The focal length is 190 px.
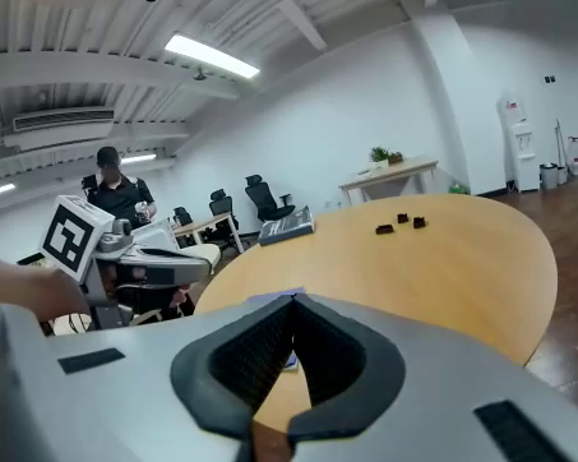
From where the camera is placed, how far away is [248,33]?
1.727 metres

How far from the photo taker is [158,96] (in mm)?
2392

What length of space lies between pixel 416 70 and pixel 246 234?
14.078ft

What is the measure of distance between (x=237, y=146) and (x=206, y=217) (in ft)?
7.096

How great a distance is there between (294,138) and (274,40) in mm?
1577

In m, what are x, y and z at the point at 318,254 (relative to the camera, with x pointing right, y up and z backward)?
(0.093, -0.076, -0.613)

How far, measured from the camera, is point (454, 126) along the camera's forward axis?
1.775 metres

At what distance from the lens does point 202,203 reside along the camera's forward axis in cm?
464.7

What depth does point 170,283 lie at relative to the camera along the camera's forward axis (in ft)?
0.671

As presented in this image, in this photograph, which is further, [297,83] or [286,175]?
[286,175]

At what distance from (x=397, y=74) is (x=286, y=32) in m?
1.689

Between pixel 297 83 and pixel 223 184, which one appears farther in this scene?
pixel 223 184

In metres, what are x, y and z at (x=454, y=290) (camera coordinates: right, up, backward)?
(0.282, -0.112, -0.270)

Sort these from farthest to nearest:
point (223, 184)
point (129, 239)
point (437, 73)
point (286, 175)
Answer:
point (223, 184)
point (286, 175)
point (437, 73)
point (129, 239)

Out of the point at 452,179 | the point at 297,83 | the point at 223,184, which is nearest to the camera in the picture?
the point at 452,179

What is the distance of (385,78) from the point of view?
1973 mm

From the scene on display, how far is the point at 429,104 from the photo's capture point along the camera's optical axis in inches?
74.21

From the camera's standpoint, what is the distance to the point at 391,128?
2257 millimetres

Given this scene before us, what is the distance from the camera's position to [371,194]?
2.759 m

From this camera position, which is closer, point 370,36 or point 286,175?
point 370,36

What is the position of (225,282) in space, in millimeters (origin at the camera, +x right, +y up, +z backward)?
(-214, -177, -638)

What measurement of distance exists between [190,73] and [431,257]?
3.338 meters

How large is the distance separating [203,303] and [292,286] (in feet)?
0.900
